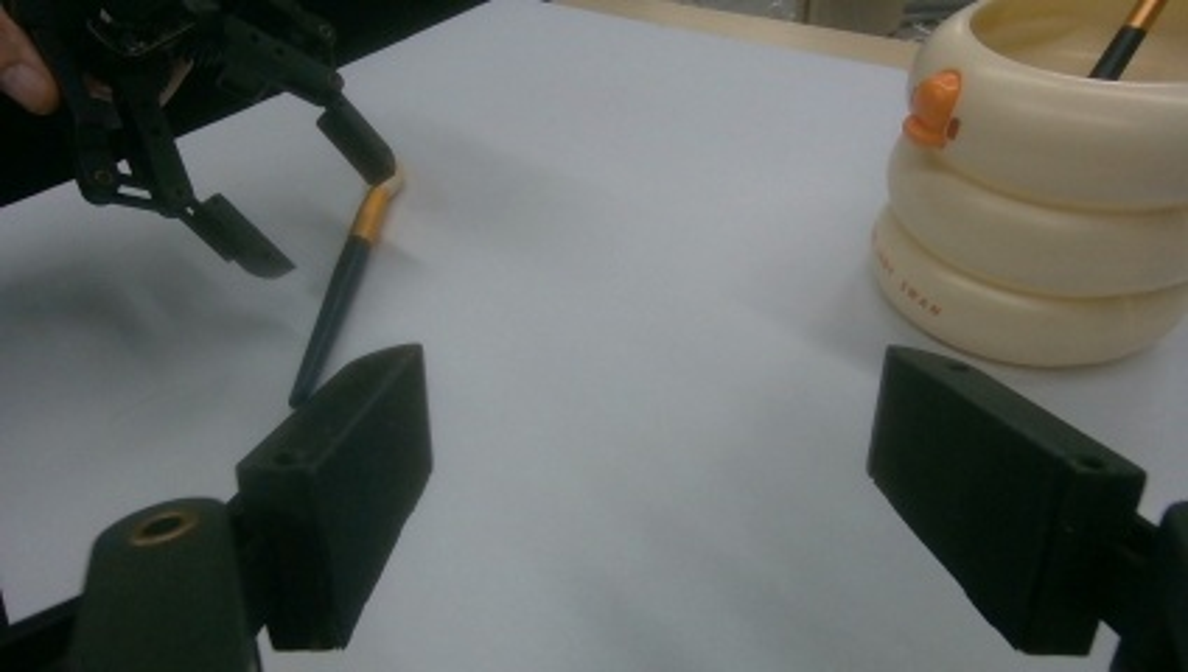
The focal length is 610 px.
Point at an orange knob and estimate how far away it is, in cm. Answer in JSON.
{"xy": [934, 107], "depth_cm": 17.7}
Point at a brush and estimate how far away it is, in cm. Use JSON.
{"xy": [334, 301], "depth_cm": 27.8}
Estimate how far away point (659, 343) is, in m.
0.245
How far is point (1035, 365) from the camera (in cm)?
20.4
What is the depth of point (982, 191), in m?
0.182
